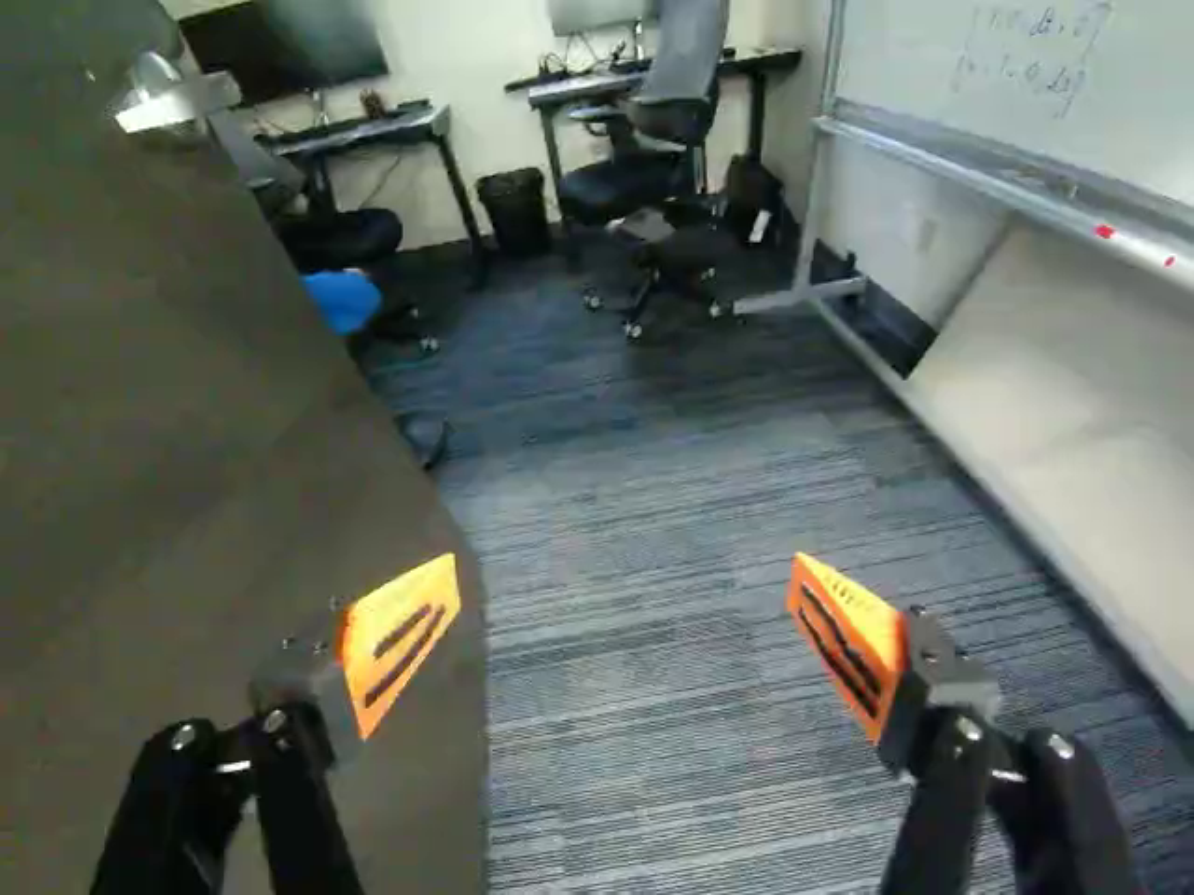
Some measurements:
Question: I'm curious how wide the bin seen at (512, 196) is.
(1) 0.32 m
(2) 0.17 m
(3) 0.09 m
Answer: (1)

